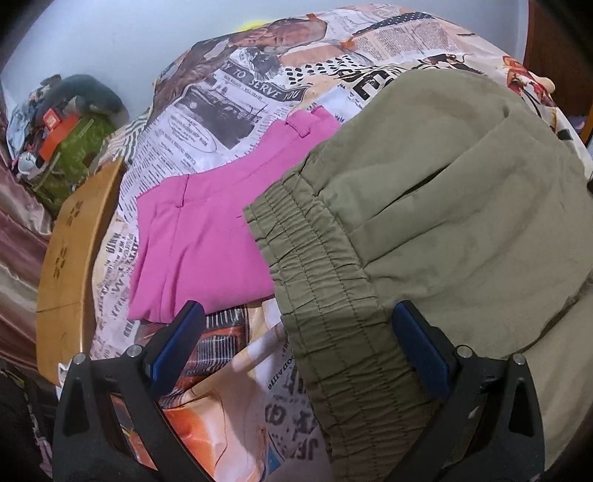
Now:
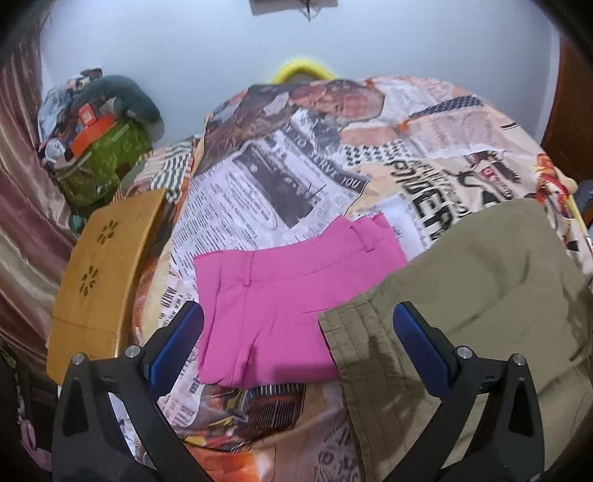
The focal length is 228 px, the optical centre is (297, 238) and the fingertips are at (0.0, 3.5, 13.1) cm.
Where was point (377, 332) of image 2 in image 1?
[312, 207]
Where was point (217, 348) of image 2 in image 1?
[147, 278]
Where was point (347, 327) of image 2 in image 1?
[275, 211]
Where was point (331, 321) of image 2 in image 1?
[256, 208]
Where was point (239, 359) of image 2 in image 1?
[167, 284]
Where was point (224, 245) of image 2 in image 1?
[164, 178]
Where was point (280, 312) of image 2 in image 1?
[210, 222]
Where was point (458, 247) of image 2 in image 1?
[402, 98]
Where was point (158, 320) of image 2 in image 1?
[104, 267]
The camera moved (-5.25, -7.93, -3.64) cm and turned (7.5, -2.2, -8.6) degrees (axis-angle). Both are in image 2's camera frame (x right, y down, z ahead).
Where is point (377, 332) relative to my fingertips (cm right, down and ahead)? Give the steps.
Match in image 1: (312, 207)
Lens distortion: too large to triangulate
Depth by eye ~ 17.0 cm
Right of the camera ~ 6.6 cm
Down from the camera ~ 7.8 cm
Offset = (right, down, depth) - fingertips = (6.6, 7.8, 17.0) - (0.0, 3.5, 13.1) = (6.6, 4.3, 3.9) cm
Would closing now pinch that exact spot? no
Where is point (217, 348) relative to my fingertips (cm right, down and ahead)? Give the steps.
Match in image 1: (147, 278)
Lens distortion: too large to triangulate
Depth by eye ~ 21.4 cm
Right of the camera ~ -8.6 cm
Down from the camera ~ 11.8 cm
Offset = (right, down, depth) - fingertips = (-8.6, 11.8, 21.4) - (0.0, 3.5, 13.1) = (-8.6, 8.3, 8.3) cm
Would closing now pinch that exact spot? no
